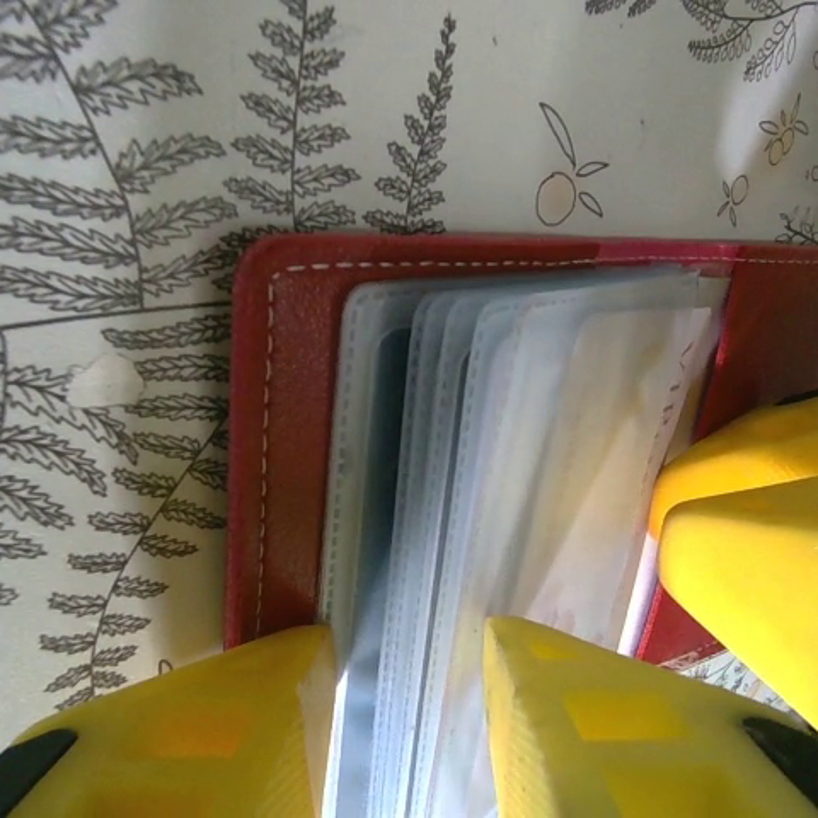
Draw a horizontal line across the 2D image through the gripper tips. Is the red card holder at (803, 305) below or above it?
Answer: In the 2D image, the red card holder at (803, 305) is above the gripper tips.
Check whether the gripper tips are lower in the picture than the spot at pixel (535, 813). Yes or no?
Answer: No.
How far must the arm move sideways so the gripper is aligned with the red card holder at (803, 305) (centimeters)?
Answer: Maybe 8.8 centimeters right.
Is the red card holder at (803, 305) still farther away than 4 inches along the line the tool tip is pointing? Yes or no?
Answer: no
